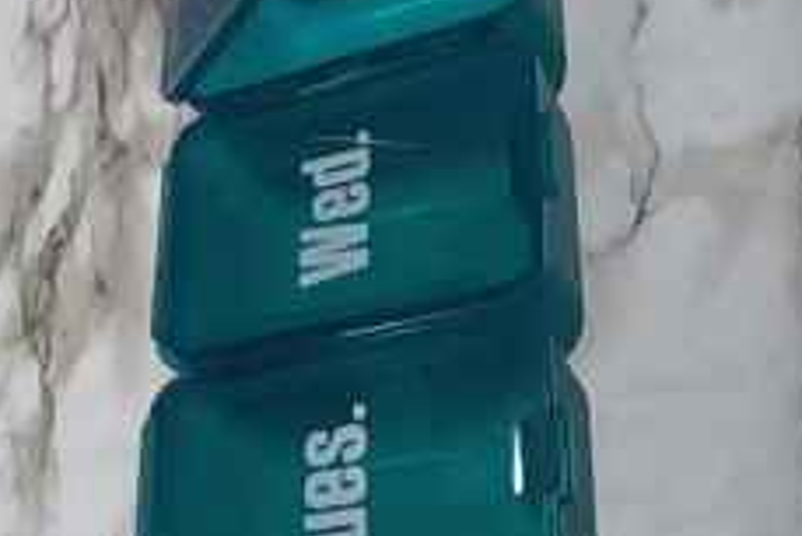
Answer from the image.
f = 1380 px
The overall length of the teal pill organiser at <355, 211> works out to 4.0 cm.
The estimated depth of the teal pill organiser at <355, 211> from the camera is 12.4 cm.
